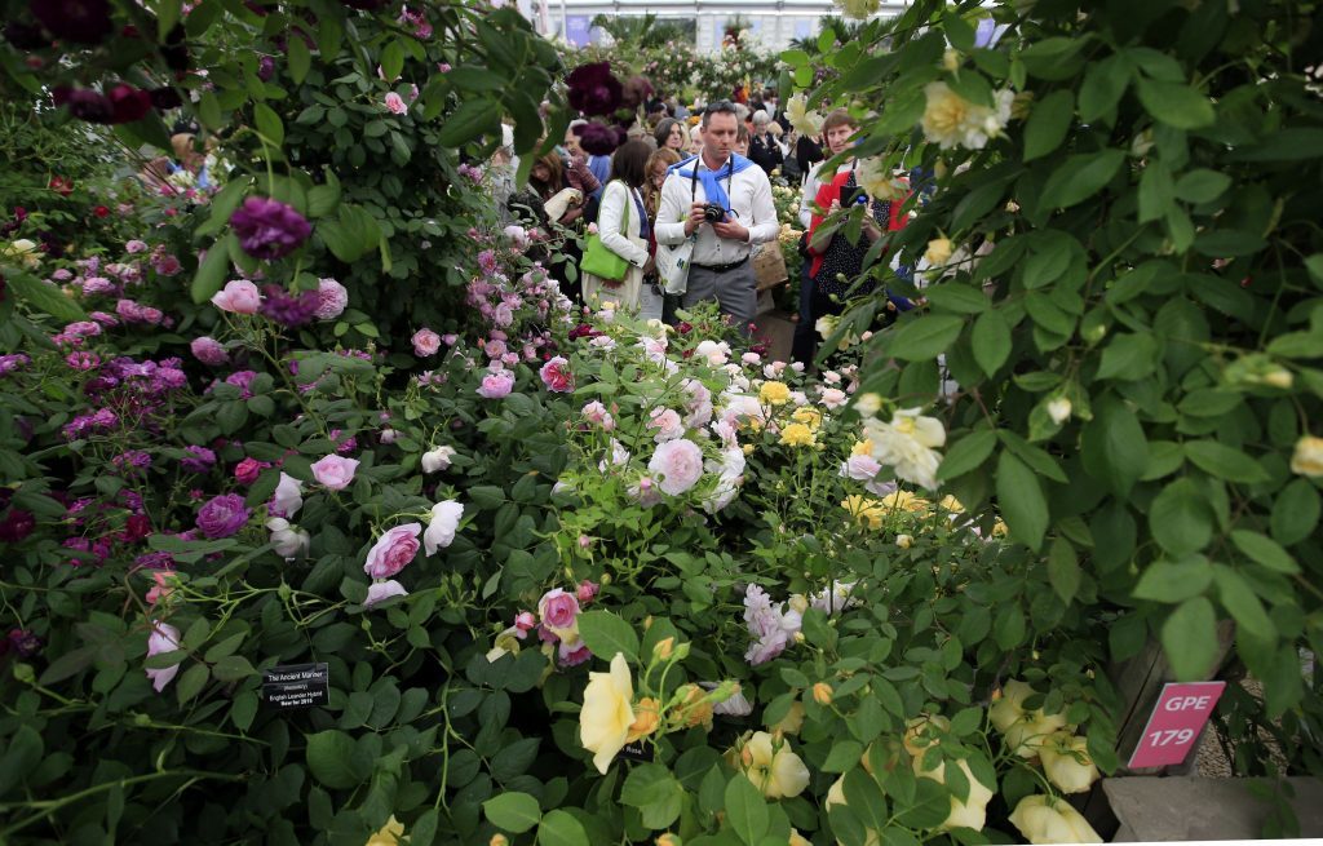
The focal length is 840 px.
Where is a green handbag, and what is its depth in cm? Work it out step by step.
Pixel: (605, 256)
Endpoints: (598, 277), (627, 189)
Span in the image = √((627 - 598)² + (277 - 189)²) = 93 px
True span ≈ 44.4 cm
Distance = focal length · true span / span in the image = 840 · 44.4 / 93 = 401.0 cm
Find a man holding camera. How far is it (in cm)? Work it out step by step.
Pixel: (720, 217)
Endpoints: (712, 106), (744, 331)
Span in the image = √((744 - 712)² + (331 - 106)²) = 227 px
True span ≈ 109.7 cm
Distance = focal length · true span / span in the image = 840 · 109.7 / 227 = 405.9 cm
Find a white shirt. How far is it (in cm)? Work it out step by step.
Pixel: (740, 204)
Endpoints: (658, 218), (775, 211)
Span in the image = √((775 - 658)² + (218 - 211)²) = 117 px
True span ≈ 57.1 cm
Distance = focal length · true span / span in the image = 840 · 57.1 / 117 = 409.9 cm
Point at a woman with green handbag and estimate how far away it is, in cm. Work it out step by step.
Pixel: (620, 237)
Endpoints: (616, 306), (629, 142)
Span in the image = √((629 - 616)² + (306 - 142)²) = 165 px
True span ≈ 80.1 cm
Distance = focal length · true span / span in the image = 840 · 80.1 / 165 = 407.8 cm
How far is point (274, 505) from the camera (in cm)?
181.0
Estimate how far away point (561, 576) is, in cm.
175.1
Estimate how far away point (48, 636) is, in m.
1.679
